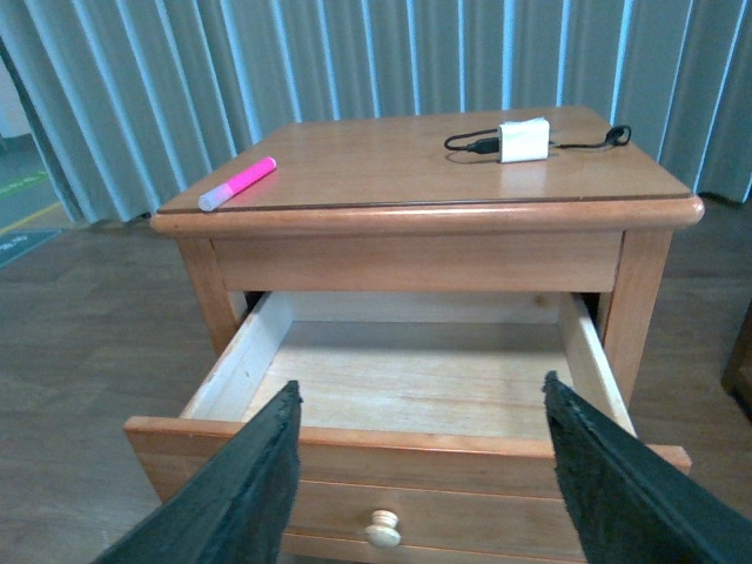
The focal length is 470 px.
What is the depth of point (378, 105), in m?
1.539
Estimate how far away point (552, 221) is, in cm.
37.9
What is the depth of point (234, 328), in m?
0.509
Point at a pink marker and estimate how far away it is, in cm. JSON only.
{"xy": [237, 183], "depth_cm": 47.1}
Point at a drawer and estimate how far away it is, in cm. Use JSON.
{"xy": [410, 447], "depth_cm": 29.4}
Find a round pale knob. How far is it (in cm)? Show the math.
Location: (382, 531)
Edges: (366, 528), (396, 528)
Apparent size = 396 - 366 = 30 px
Physical size ≈ 2.1 cm
Depth = focal length × physical size / apparent size = 470 × 2.1 / 30 = 32.9 cm
